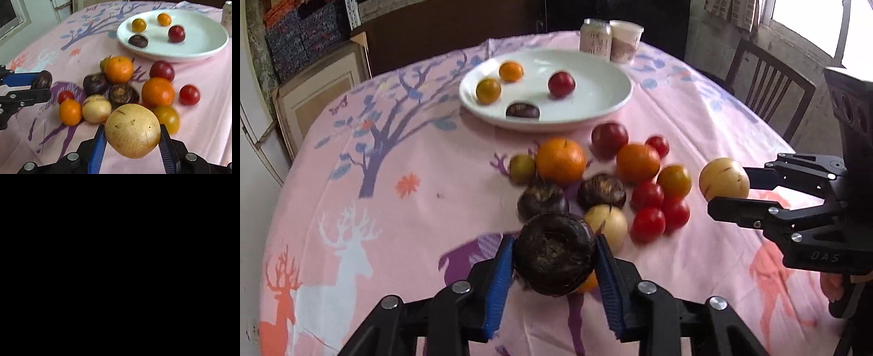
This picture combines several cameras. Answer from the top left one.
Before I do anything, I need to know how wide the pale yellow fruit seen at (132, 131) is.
0.040 m

